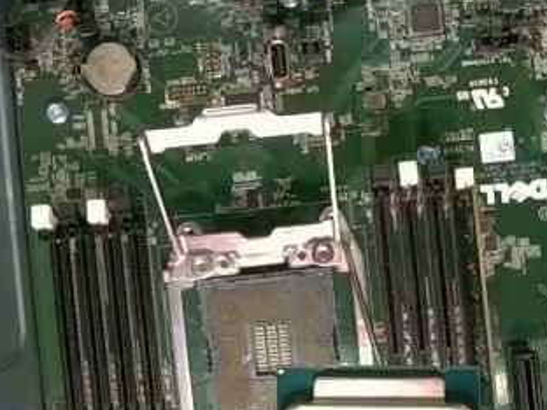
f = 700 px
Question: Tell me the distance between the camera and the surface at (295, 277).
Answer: approx. 266 mm

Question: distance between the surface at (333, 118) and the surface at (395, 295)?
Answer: approx. 72 mm

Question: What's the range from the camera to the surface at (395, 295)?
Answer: approx. 265 mm

